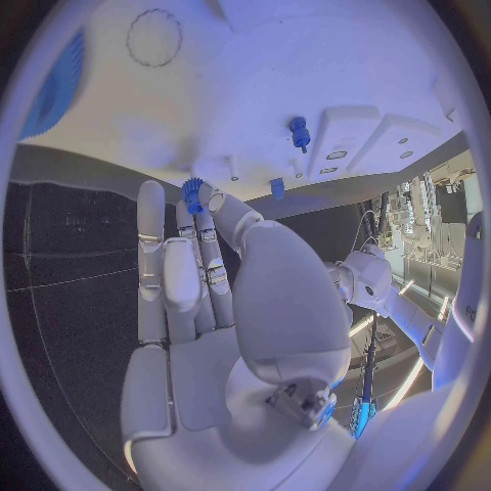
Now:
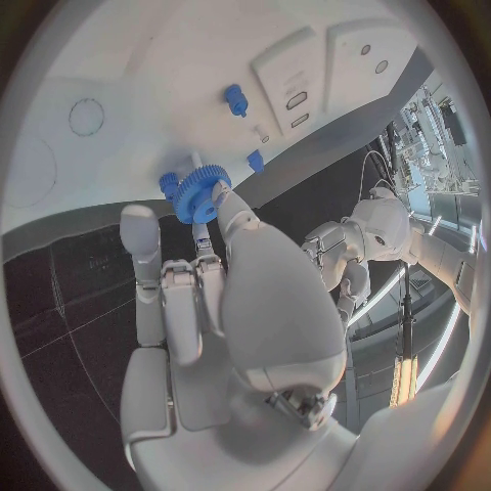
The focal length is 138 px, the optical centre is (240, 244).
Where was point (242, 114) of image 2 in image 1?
[303, 148]
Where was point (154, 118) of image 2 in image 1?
[224, 101]
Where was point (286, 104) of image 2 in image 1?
[328, 155]
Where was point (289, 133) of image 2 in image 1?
[315, 176]
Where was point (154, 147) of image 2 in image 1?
[203, 131]
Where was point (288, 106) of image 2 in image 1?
[328, 157]
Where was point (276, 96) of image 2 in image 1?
[326, 146]
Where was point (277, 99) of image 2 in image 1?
[325, 148]
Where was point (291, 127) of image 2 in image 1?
[319, 172]
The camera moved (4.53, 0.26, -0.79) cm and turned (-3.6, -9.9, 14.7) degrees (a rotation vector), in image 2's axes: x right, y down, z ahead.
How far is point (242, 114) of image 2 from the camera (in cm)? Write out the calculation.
Same point in image 1: (303, 148)
Lens distortion: too large to triangulate
Depth ≈ 8.9 cm
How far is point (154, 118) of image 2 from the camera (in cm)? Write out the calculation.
Same point in image 1: (224, 101)
Lens distortion: too large to triangulate
Depth ≈ 7.2 cm
